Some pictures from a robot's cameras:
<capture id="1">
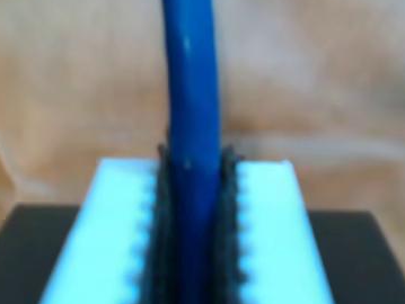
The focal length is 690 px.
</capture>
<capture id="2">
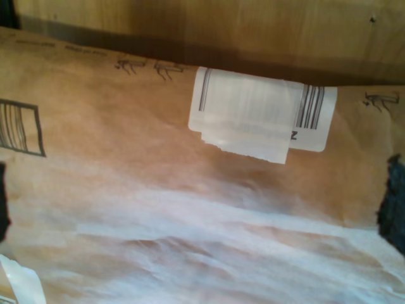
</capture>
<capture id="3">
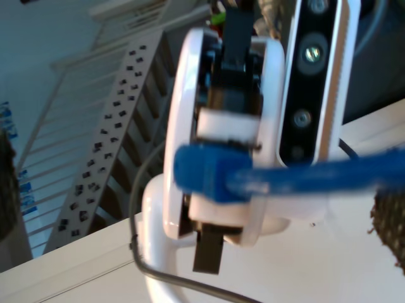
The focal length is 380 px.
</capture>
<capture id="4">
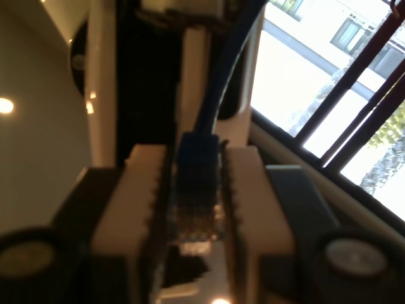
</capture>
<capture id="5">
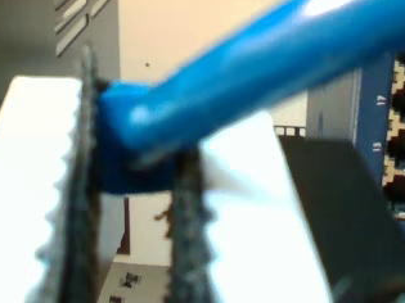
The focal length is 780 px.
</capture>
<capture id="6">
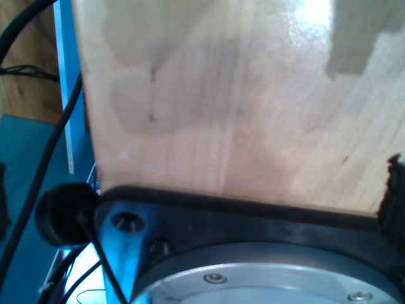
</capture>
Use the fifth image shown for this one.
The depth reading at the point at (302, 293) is 0.071 m.
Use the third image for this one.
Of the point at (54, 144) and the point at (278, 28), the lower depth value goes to the point at (278, 28).
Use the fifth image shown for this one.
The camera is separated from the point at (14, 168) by 0.086 m.
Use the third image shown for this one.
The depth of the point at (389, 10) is 1.069 m.
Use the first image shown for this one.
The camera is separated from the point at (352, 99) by 0.160 m.
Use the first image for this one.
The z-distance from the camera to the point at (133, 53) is 0.162 m.
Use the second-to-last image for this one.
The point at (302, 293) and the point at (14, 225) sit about 0.029 m from each other.
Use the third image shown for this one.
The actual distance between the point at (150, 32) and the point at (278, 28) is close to 1.762 m.
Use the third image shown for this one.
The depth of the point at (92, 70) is 3.261 m.
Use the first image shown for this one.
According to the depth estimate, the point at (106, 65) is 0.163 m from the camera.
